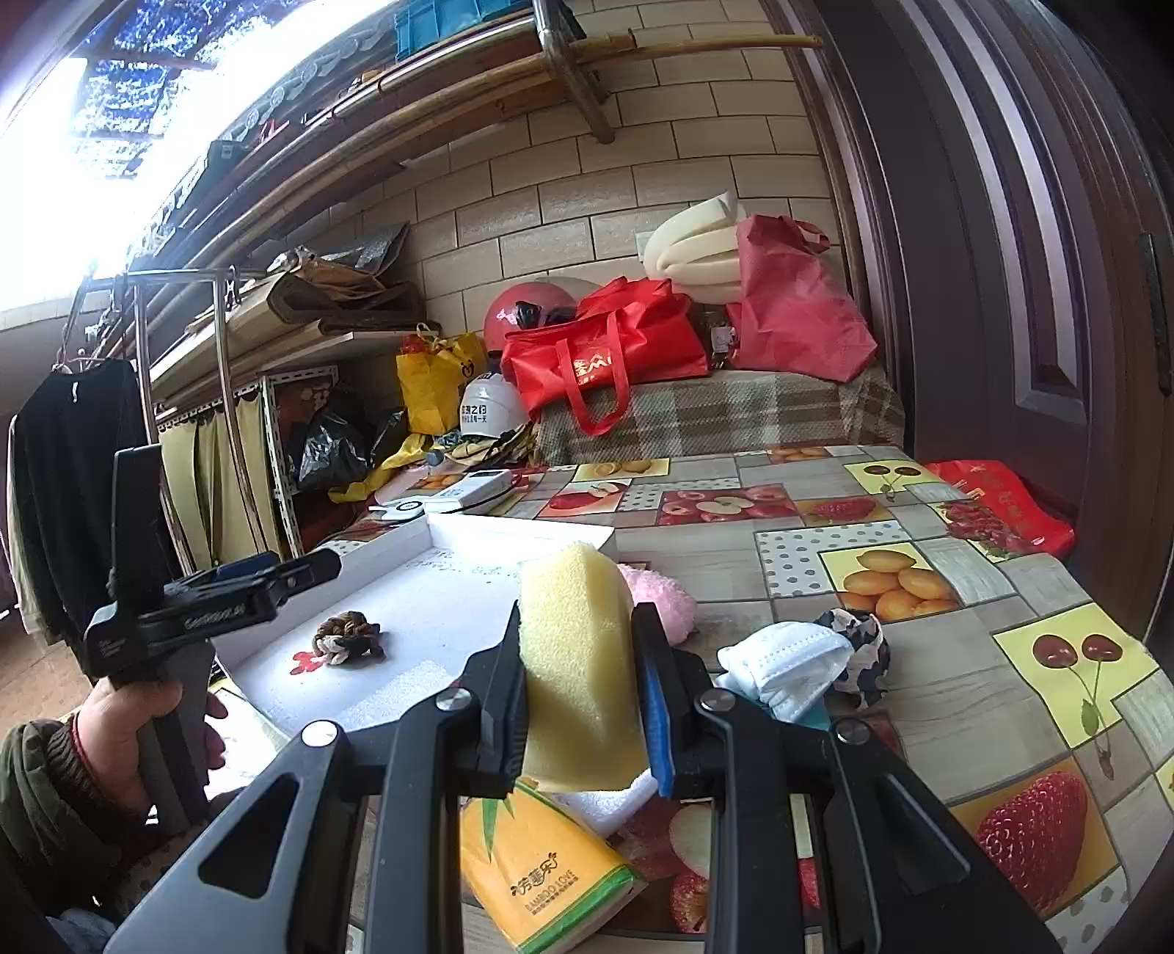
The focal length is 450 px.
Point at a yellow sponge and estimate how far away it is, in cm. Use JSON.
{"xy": [585, 743], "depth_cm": 8.3}
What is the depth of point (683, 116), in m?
0.905
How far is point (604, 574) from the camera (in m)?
0.107
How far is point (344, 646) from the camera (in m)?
0.298
